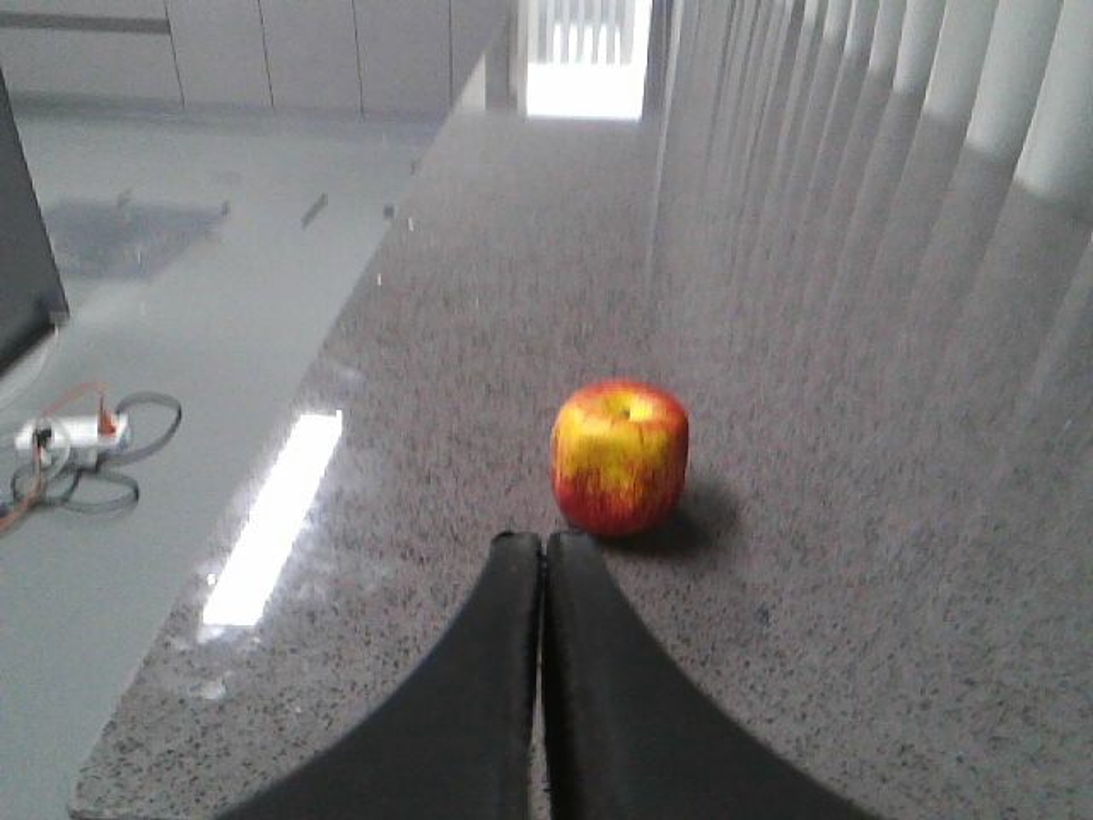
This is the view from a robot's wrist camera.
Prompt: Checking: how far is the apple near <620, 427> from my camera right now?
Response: 0.384 m.

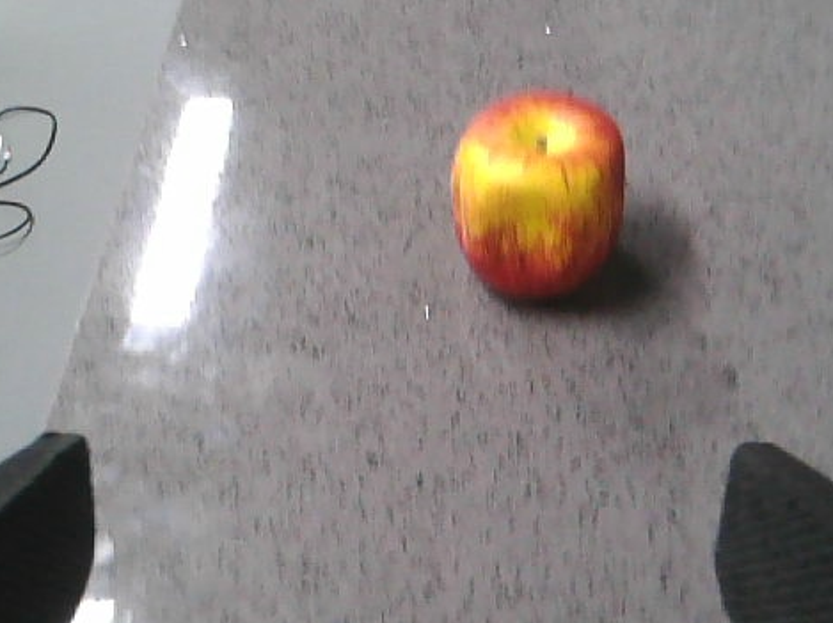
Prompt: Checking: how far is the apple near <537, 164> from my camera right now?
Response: 0.312 m.

